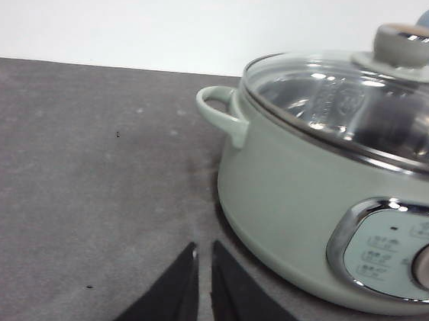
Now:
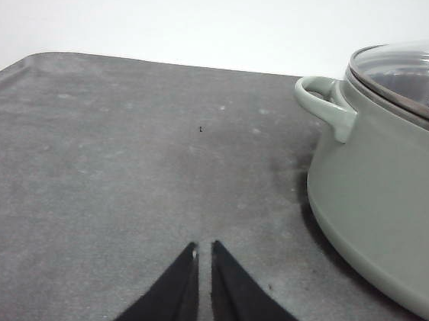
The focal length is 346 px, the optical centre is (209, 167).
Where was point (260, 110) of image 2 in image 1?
[177, 111]
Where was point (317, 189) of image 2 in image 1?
[224, 190]
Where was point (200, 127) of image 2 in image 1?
[117, 132]
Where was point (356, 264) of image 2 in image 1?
[259, 255]
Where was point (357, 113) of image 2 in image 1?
[249, 123]
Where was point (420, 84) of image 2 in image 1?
[306, 87]
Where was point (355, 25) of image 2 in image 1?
[261, 26]
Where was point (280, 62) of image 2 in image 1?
[196, 62]
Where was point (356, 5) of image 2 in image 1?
[261, 7]
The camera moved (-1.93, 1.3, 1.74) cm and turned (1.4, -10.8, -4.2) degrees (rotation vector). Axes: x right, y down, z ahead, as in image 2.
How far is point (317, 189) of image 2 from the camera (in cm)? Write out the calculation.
Match in image 1: (224, 190)
Lens distortion: small
Corrected for the turn = (224, 190) rotated by (-1.4, 10.8, 4.2) degrees = (289, 203)
Parallax in x = 289 − 317 = -28 px
Pixels from centre = 289 − 209 = 80 px
Depth = (focal length × move right − pixels from centre × move ahead) / parallax = (346 × (-1.93) − 80 × 1.74) / (-28) = (-667.78 − 139.2) / (-28) = -806.98 / (-28) = 28.8 cm
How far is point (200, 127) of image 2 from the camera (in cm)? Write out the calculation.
Match in image 1: (117, 132)
Lens distortion: small
Corrected for the turn = (117, 132) rotated by (-1.4, 10.8, 4.2) degrees = (187, 137)
Parallax in x = 187 − 200 = -13 px
Pixels from centre = 187 − 209 = -22 px
Depth = (focal length × move right − pixels from centre × move ahead) / parallax = (346 × (-1.93) − (-22) × 1.74) / (-13) = (-667.78 − (-38.28)) / (-13) = -629.5 / (-13) = 48.4 cm
